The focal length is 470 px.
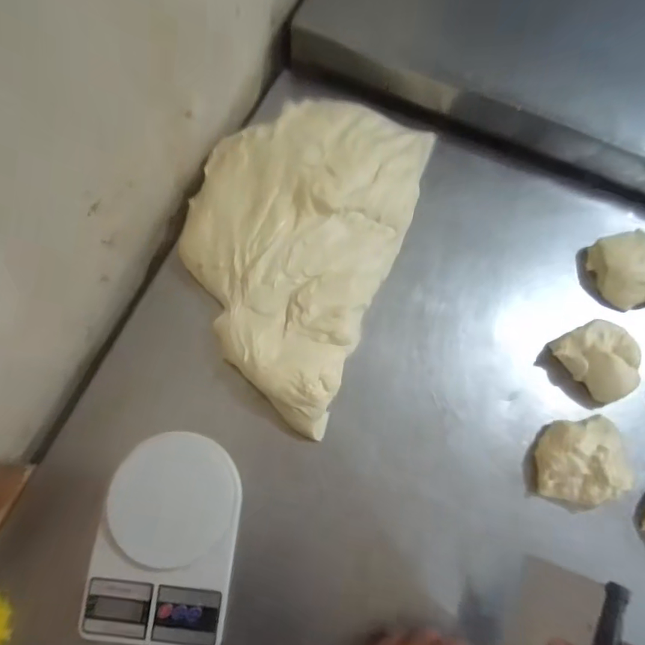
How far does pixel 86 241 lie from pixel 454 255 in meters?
0.490

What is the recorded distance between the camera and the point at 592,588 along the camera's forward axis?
45.1cm

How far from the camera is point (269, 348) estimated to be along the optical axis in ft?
1.845

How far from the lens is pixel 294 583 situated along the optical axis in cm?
52.9

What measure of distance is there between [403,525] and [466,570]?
8.5cm

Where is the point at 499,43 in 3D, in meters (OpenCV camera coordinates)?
(0.423, -0.666, 1.122)

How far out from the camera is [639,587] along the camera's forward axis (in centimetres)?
56.5

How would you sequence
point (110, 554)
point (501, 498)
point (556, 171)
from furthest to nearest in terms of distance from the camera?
point (556, 171), point (501, 498), point (110, 554)

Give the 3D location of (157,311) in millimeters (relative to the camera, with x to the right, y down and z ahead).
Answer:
(-222, -15, 623)

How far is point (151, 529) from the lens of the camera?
19.77 inches

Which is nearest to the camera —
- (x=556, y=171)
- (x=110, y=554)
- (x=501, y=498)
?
(x=110, y=554)

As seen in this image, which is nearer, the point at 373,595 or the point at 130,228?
the point at 373,595

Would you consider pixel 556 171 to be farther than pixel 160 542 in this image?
Yes

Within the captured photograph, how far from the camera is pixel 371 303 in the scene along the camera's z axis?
24.88 inches

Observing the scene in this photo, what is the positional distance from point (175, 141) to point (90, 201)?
16.0cm

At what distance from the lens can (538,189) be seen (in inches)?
29.05

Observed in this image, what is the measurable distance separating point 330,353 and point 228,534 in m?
0.235

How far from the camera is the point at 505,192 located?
0.729 metres

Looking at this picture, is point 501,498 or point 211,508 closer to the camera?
point 211,508

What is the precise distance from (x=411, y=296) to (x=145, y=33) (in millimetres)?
438

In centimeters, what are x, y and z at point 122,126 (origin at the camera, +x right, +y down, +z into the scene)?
(-21.2, -20.8, 49.1)

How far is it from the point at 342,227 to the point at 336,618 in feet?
1.517

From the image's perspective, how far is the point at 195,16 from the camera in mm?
527
